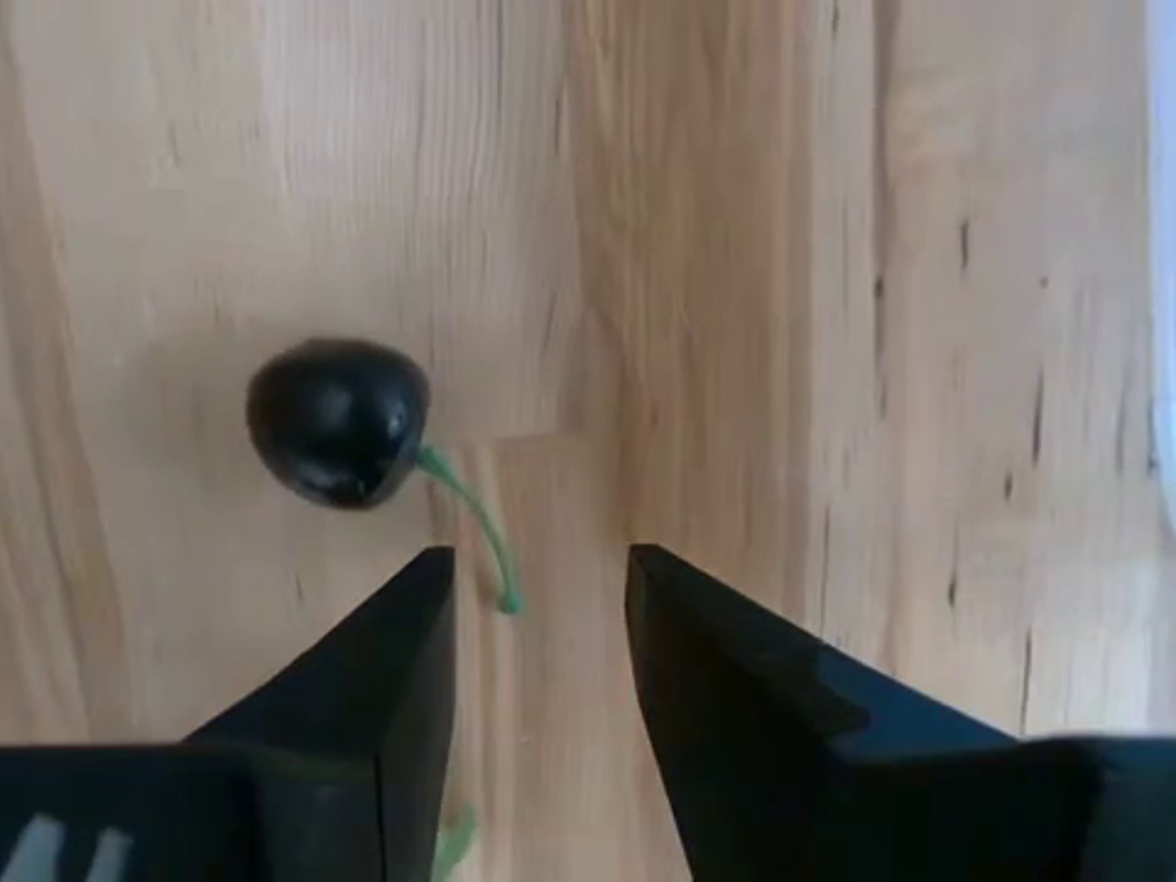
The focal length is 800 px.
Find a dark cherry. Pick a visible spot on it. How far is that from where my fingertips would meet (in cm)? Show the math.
Where the fingertips would meet: at (550, 580), depth ~ 10.9 cm
Dark cherry: at (339, 422), depth ~ 10.9 cm
Ahead = object depth - fingertip depth = 10.9 - 10.9 = 0.0 cm
Right of the fingertips ~ -2.9 cm
Down from the fingertips ~ -2.2 cm
Straight-line distance = sqrt(ahead**2 + right**2 + down**2) = sqrt(0.0**2 + (-2.9)**2 + (-2.2)**2) = 3.6 cm
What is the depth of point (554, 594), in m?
0.127
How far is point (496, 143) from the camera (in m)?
0.116
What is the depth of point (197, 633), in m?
0.127
